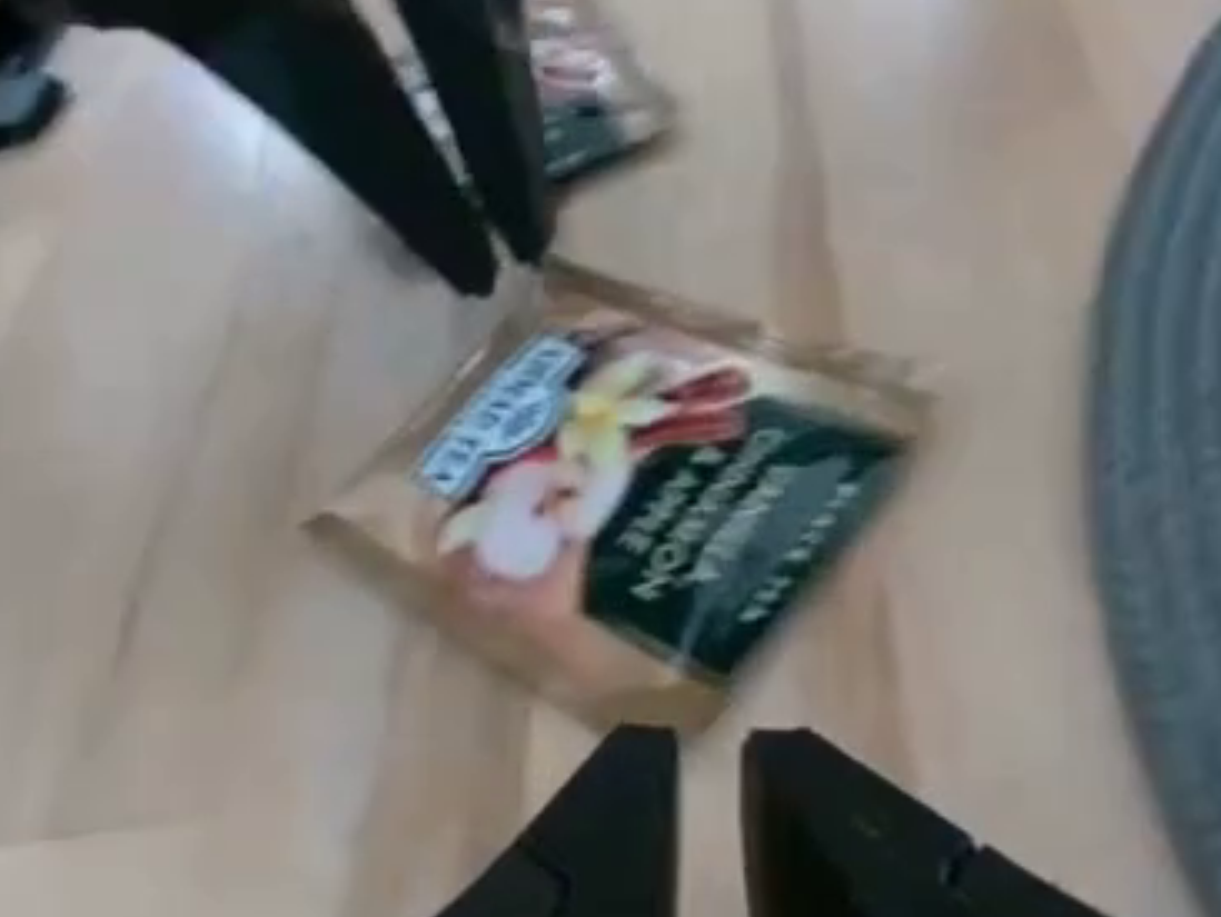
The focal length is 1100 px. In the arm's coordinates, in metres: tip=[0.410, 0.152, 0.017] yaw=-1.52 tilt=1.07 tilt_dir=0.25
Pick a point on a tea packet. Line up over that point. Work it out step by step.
Tea packet: pixel (638, 478)
Spot straight below the gripper: (765, 839)
Offset right in the image ≈ -0.013 m
Offset up in the image ≈ 0.059 m
Image right, in the arm's axes = (cos(yaw), sin(yaw)) = (cos(-1.52), sin(-1.52)) = (0.051, -0.999)
Image up, in the arm's axes = (-sin(yaw), cos(yaw)) = (0.999, 0.051)
Move = offset right · image right + offset up · image up = -0.013 · (0.051, -0.999) + 0.059 · (0.999, 0.051) = (0.058, 0.016) m
New position = tip + move = (0.410, 0.152) + (0.058, 0.016) = (0.468, 0.168) m
Length of the move = √(0.058² + 0.016²) = 0.060 m
Lined up already (within 0.02 m)? 0.060 ≥ 0.02, so no
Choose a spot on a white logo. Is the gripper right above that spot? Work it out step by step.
White logo: pixel (512, 411)
Spot straight below the gripper: (765, 839)
Offset right in the image ≈ -0.034 m
Offset up in the image ≈ 0.079 m
Image right, in the arm's axes = (cos(yaw), sin(yaw)) = (cos(-1.52), sin(-1.52)) = (0.051, -0.999)
Image up, in the arm's axes = (-sin(yaw), cos(yaw)) = (0.999, 0.051)
Move = offset right · image right + offset up · image up = -0.034 · (0.051, -0.999) + 0.079 · (0.999, 0.051) = (0.077, 0.038) m
New position = tip + move = (0.410, 0.152) + (0.077, 0.038) = (0.487, 0.190) m
Length of the move = √(0.077² + 0.038²) = 0.086 m
Lined up (within 0.02 m)? 0.086 ≥ 0.02, so no
